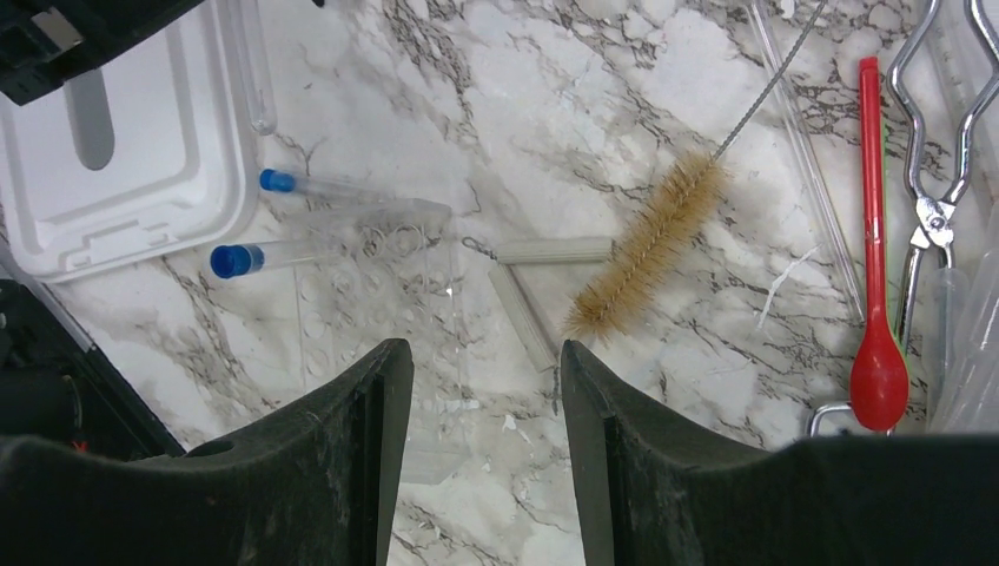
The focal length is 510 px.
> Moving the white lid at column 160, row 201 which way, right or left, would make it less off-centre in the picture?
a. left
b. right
b
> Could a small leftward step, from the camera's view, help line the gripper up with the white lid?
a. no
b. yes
b
